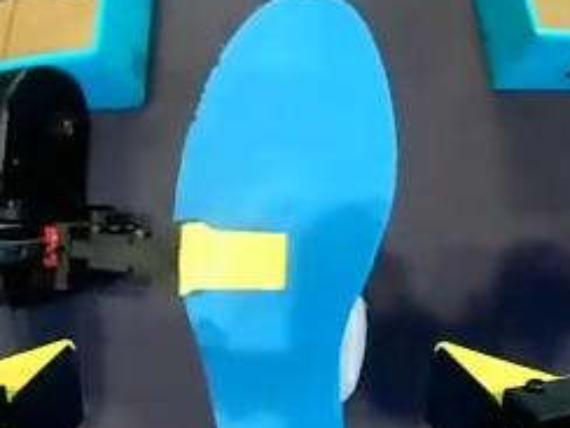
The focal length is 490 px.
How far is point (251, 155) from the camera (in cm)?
19.7
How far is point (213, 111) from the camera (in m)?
0.203
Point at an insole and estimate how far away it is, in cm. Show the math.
Location: (283, 139)
Edge pixels: (181, 235), (369, 270)
Span in pixels = sqrt((369 - 181)**2 + (270 - 235)**2) = 191 px
Physical span ~ 7.4 cm
Distance from the camera = focal length * physical span / span in pixels = 490 * 7.4 / 191 = 19.0 cm
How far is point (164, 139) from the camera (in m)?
0.553
